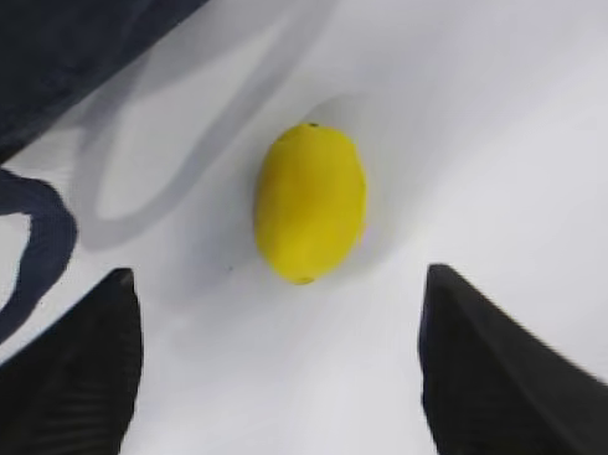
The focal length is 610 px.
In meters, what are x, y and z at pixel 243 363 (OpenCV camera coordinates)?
(-0.032, 0.071, 0.325)

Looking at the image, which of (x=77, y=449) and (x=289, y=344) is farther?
(x=289, y=344)

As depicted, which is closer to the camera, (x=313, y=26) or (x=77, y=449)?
(x=77, y=449)

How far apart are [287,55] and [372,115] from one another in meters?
0.052

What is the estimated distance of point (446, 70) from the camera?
0.936 ft

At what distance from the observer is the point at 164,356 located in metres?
0.333

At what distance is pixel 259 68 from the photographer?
300 millimetres

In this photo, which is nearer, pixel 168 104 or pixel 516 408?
pixel 516 408

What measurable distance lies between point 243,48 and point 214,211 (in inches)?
3.33

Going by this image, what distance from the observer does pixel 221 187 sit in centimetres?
31.2

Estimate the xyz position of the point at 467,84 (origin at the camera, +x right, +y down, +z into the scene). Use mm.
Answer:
(76, -67, 285)

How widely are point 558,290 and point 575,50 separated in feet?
0.362

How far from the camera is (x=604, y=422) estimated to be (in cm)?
7.3

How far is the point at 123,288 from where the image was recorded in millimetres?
106

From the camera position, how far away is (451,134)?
0.290 metres

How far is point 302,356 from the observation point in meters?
0.319

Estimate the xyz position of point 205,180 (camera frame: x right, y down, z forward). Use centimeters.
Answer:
(-5.1, -2.4, 31.3)

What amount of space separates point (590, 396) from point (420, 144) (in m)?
0.224

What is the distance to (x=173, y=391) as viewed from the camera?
1.097 ft

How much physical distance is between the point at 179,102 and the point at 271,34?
5.9 centimetres

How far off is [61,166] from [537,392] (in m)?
0.303
